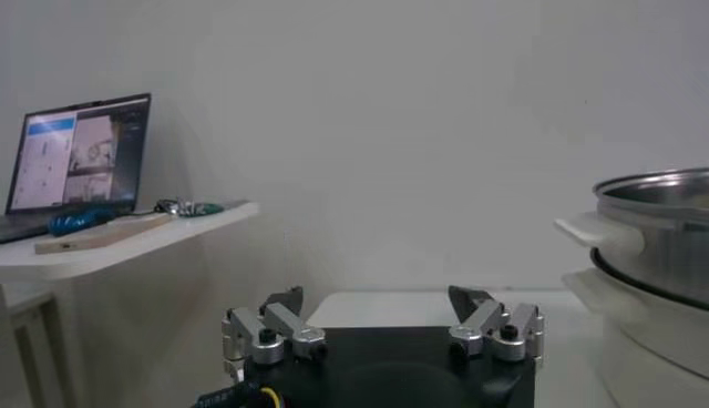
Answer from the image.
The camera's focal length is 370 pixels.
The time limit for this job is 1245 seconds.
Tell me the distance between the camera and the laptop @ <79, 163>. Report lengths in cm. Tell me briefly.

About 78 cm from the camera.

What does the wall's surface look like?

The wall is plain and mostly smooth, with no pattern.

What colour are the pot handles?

White

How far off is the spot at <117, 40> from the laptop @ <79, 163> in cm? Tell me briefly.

I'd say 31 cm.

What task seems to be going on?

Unclear; possibly handling the stacked pots

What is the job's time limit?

1245 seconds

